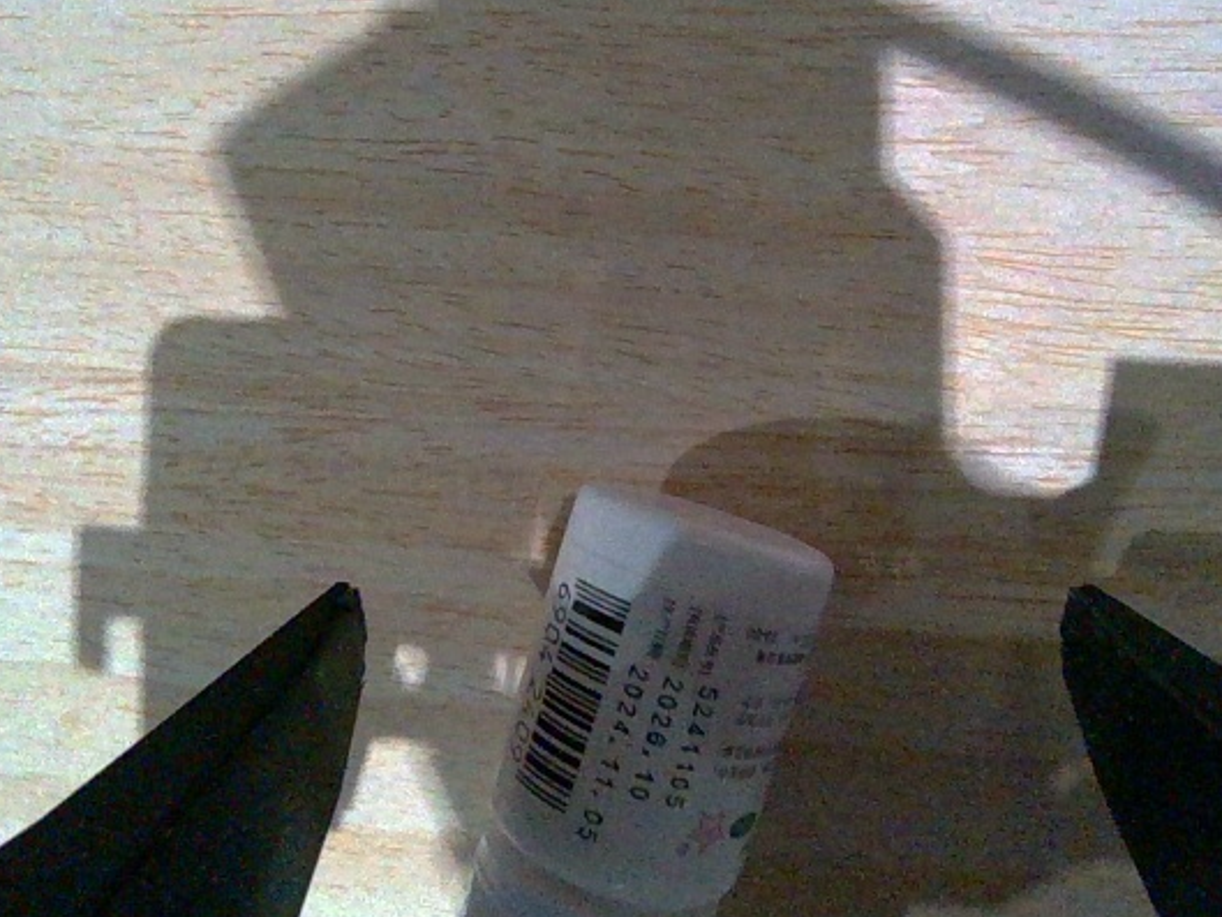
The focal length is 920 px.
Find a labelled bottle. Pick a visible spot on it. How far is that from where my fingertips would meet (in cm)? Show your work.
Where the fingertips would meet: at (705, 621), depth ~ 10.0 cm
Labelled bottle: at (654, 705), depth ~ 8.9 cm
Forward = object depth - fingertip depth = 8.9 - 10.0 = -1.1 cm
Right of the fingertips ~ -0.6 cm
Down from the fingertips ~ 0.6 cm
Total distance = sqrt(forward**2 + right**2 + down**2) = sqrt((-1.1)**2 + (-0.6)**2 + 0.6**2) = 1.4 cm
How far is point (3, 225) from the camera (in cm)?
13.4
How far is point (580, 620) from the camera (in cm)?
9.3
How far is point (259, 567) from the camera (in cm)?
12.6
